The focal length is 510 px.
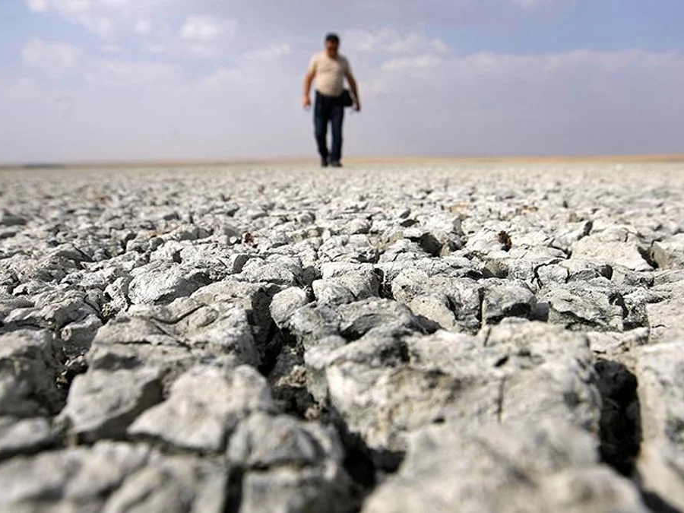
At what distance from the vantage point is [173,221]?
3.12m

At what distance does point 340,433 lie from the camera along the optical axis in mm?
964

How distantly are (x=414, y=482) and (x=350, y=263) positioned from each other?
1.11 meters

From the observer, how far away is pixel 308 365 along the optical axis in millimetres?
1107

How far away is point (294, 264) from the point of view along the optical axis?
1761 millimetres

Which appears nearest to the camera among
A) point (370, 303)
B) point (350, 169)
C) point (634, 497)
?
point (634, 497)

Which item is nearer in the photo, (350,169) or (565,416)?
(565,416)

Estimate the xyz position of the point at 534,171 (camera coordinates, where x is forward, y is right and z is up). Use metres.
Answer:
(7.05, 2.71, 1.20)

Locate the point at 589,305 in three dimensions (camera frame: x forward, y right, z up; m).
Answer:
(1.34, 0.66, -0.13)

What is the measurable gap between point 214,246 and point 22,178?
6.60 m

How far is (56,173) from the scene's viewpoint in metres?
9.14

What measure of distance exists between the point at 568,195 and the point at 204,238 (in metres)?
2.73

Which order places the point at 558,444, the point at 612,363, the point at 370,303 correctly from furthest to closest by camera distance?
the point at 370,303, the point at 612,363, the point at 558,444

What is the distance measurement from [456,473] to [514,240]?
161cm

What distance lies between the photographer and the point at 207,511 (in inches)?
27.0

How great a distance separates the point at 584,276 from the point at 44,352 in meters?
1.52

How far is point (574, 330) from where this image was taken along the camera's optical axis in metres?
1.29

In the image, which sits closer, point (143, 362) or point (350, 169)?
point (143, 362)

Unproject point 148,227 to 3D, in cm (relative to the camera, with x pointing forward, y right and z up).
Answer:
(291, -106, 16)

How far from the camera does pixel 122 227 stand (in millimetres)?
2934

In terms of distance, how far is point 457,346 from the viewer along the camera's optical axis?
3.49ft

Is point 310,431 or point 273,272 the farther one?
point 273,272

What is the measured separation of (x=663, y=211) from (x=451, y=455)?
2.89 meters
